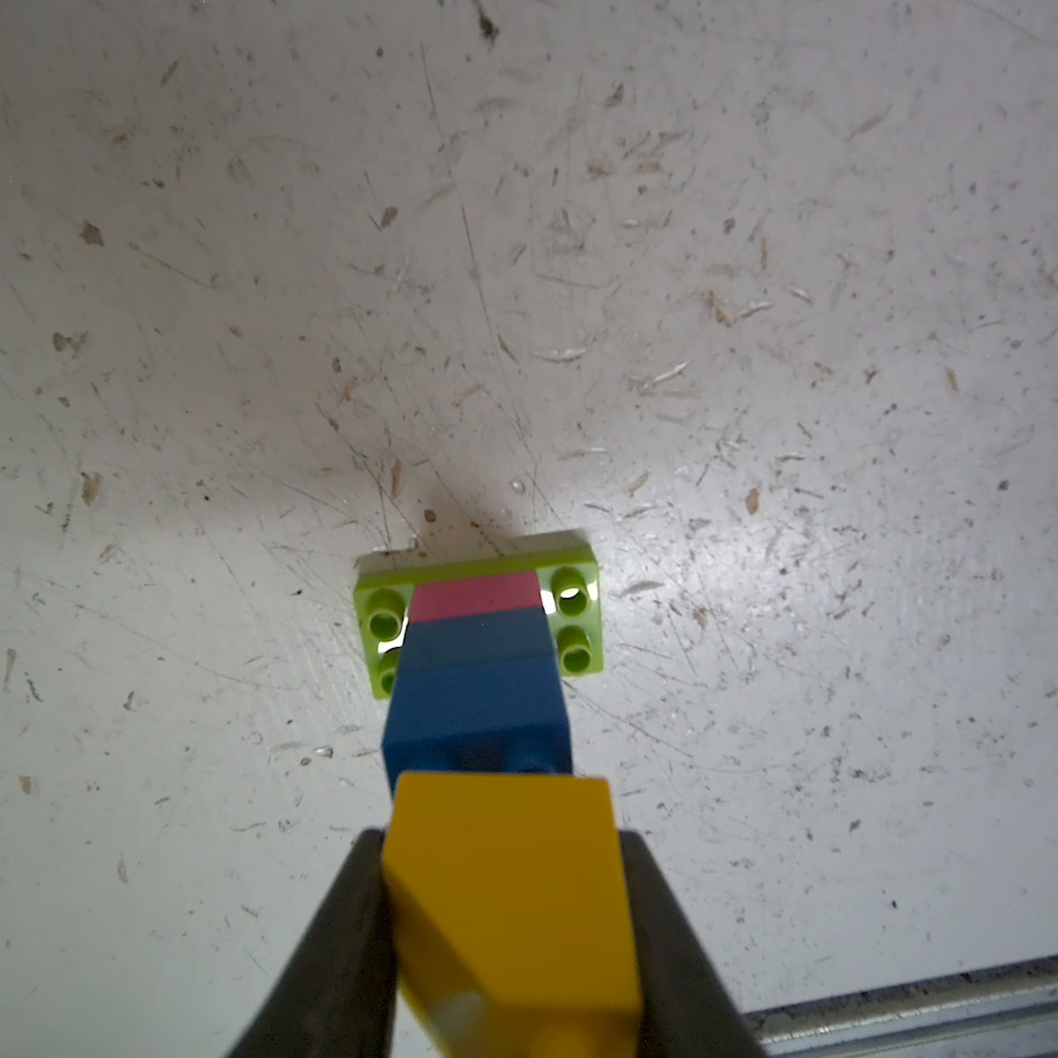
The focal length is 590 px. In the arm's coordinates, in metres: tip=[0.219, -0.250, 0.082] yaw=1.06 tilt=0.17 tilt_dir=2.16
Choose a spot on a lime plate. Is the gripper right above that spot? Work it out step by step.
Lime plate: at (574, 587)
Spot straight below the gripper: (481, 636)
Offset right in the image ≈ 0.023 m
Offset up in the image ≈ 0.018 m
Image right, in the arm's axes = (cos(yaw), sin(yaw)) = (cos(1.06), sin(1.06)) = (0.489, 0.872)
Image up, in the arm's axes = (-sin(yaw), cos(yaw)) = (-0.872, 0.489)
Move = offset right · image right + offset up · image up = 0.023 · (0.489, 0.872) + 0.018 · (-0.872, 0.489) = (-0.004, 0.029) m
New position = tip + move = (0.219, -0.250) + (-0.004, 0.029) = (0.215, -0.221) m
Length of the move = √((-0.004)² + 0.029²) = 0.029 m
Lined up (within 0.02 m)? 0.029 ≥ 0.02, so no
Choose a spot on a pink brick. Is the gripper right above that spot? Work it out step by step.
Pink brick: at (474, 596)
Spot straight below the gripper: (481, 636)
Offset right in the image ≈ -0.002 m
Offset up in the image ≈ 0.020 m
Image right, in the arm's axes = (cos(yaw), sin(yaw)) = (cos(1.06), sin(1.06)) = (0.489, 0.872)
Image up, in the arm's axes = (-sin(yaw), cos(yaw)) = (-0.872, 0.489)
Move = offset right · image right + offset up · image up = -0.002 · (0.489, 0.872) + 0.020 · (-0.872, 0.489) = (-0.018, 0.008) m
New position = tip + move = (0.219, -0.250) + (-0.018, 0.008) = (0.201, -0.242) m
Length of the move = √((-0.018)² + 0.008²) = 0.01970 m
Lined up (within 0.02 m)? 0.01970 < 0.02, so yes
